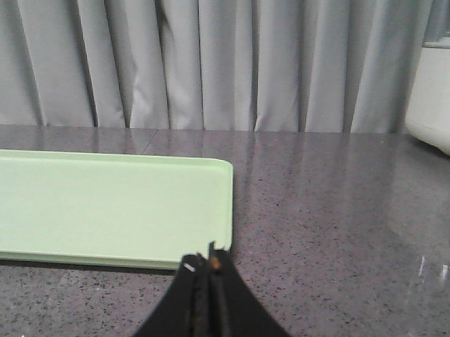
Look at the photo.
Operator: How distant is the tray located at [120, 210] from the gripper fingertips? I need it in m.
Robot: approx. 0.298 metres
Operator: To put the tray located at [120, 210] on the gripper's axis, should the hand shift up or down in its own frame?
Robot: down
